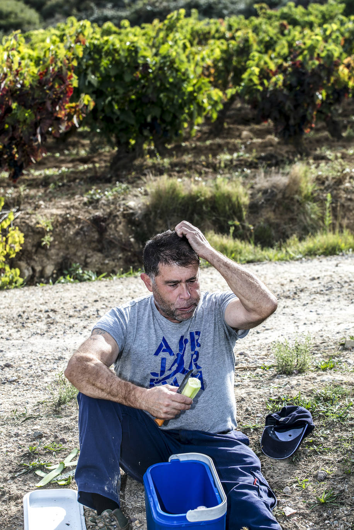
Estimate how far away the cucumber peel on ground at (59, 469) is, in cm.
284.4
